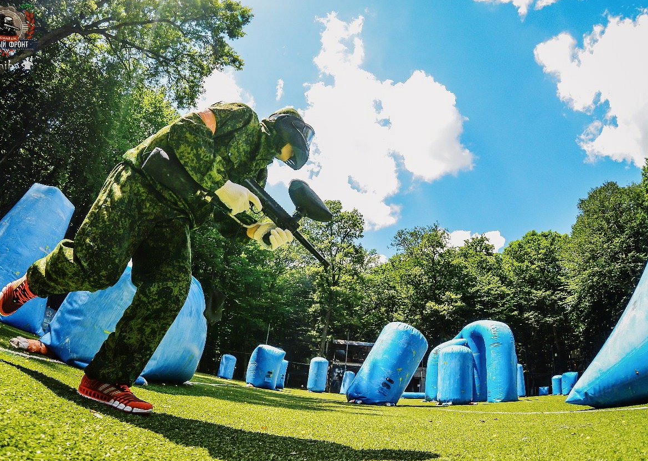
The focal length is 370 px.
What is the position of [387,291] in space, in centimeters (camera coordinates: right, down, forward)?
(632, 607, 3616)

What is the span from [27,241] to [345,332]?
106ft

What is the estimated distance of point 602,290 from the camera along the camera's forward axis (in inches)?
965

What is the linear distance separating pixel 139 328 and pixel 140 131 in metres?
19.2

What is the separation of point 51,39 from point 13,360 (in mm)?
10921

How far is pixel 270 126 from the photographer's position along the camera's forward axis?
298 centimetres

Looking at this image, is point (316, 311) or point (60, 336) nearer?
point (60, 336)

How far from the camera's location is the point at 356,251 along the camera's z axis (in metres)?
30.0

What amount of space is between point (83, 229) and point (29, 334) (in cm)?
631

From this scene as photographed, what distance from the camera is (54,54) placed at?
14.3m

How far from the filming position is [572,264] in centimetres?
2656

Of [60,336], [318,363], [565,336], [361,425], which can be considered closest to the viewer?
[361,425]

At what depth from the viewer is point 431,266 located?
3371 cm

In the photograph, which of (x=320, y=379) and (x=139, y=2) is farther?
(x=320, y=379)

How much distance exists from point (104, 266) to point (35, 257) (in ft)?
19.5

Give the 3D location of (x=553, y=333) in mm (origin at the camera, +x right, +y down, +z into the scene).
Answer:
(19641, 8856, 31274)

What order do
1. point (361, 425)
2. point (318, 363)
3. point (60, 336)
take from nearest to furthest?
point (361, 425) < point (60, 336) < point (318, 363)

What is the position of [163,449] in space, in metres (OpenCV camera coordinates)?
(-0.72, 0.98, 1.63)

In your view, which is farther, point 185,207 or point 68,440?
point 185,207

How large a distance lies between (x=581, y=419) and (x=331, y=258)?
25.2 metres

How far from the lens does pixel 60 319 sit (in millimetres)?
4599

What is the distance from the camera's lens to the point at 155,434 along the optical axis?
1.87m

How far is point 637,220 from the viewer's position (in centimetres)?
2398
